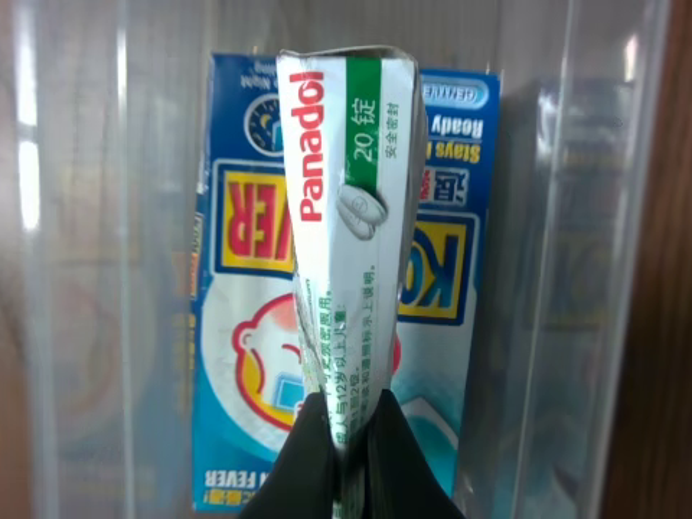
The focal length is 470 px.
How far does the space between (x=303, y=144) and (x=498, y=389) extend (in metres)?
0.175

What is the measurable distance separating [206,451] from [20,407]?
0.100 m

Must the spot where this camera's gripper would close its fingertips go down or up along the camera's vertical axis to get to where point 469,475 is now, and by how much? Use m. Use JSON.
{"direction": "down", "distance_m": 0.066}

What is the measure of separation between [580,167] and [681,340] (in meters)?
0.091

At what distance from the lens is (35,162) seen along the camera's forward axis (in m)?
0.197

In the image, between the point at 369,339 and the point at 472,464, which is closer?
the point at 369,339

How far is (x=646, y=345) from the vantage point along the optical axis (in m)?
0.205

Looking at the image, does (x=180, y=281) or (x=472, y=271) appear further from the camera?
(x=180, y=281)

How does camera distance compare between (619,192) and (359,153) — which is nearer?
(359,153)

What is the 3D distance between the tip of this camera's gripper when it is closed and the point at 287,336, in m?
0.083

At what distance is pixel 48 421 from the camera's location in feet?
0.704

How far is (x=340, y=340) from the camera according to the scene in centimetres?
7.4

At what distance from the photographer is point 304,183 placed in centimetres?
7.1

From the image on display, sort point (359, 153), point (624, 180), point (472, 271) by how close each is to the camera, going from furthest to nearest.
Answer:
point (624, 180) > point (472, 271) > point (359, 153)

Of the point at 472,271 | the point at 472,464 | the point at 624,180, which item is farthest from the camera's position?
the point at 472,464

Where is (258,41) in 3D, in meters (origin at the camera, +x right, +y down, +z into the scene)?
(-0.035, -0.088, 0.187)

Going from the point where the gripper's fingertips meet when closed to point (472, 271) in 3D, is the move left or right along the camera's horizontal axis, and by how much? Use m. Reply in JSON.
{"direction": "right", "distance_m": 0.044}

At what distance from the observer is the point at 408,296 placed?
0.170 meters

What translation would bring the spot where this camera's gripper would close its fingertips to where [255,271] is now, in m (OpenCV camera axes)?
(-0.034, -0.030, 0.077)

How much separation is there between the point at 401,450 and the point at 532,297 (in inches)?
6.02

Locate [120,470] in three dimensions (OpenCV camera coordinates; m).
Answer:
(-0.105, 0.098, 0.218)

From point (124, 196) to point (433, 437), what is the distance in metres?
0.159

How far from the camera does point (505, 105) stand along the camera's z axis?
190 millimetres

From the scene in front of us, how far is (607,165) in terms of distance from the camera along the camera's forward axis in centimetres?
19.3

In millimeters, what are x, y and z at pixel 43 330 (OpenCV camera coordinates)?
(-134, 32, 208)

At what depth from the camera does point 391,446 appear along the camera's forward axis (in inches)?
2.75

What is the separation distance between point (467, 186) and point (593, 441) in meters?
0.139
